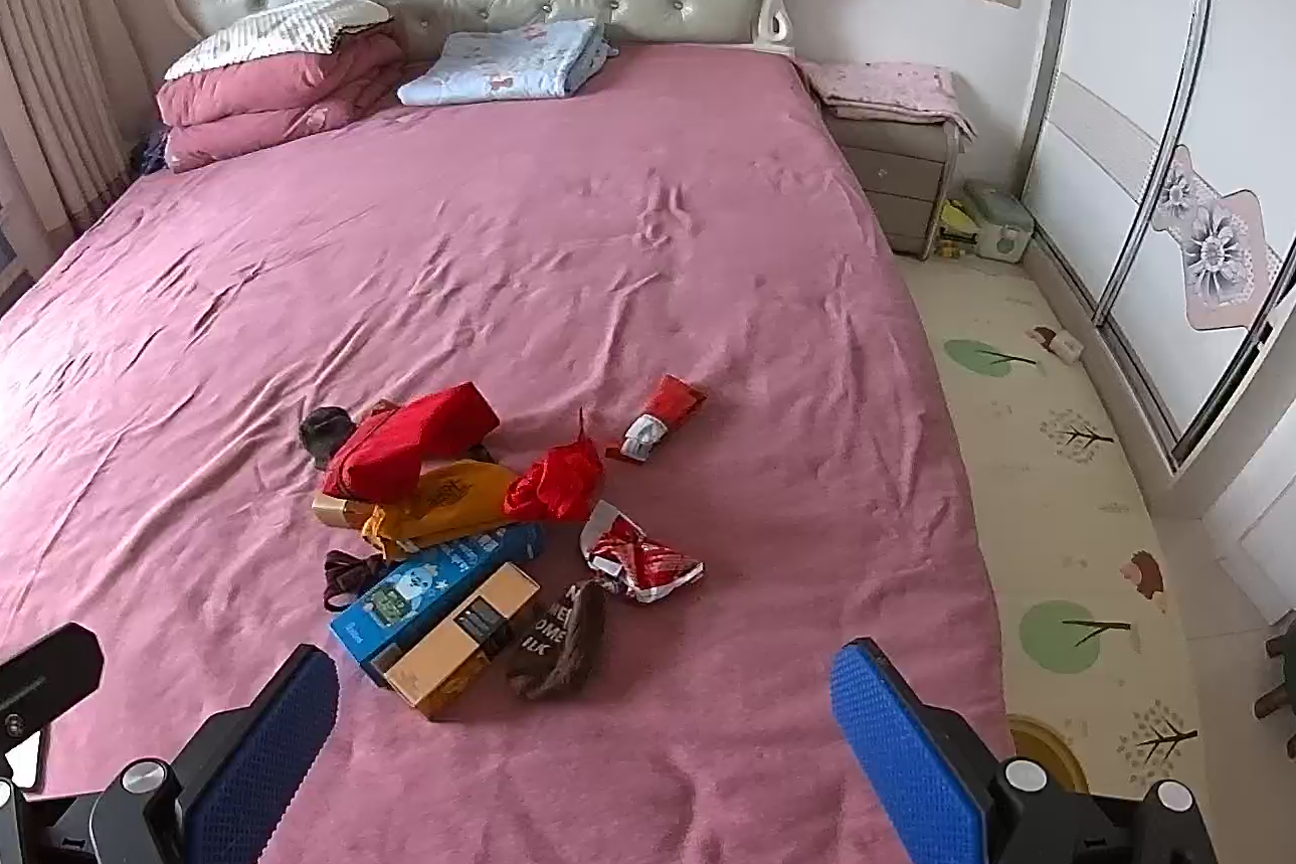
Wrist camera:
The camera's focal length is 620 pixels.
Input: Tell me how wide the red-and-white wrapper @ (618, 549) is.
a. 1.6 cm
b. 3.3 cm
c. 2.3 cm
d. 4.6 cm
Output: d
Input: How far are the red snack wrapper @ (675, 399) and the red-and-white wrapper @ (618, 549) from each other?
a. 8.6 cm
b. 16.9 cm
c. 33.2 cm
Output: b
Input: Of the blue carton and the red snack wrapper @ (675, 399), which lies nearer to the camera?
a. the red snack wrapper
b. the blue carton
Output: b
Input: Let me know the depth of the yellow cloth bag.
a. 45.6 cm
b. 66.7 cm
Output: a
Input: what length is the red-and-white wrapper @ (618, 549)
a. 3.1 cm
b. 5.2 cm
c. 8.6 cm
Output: c
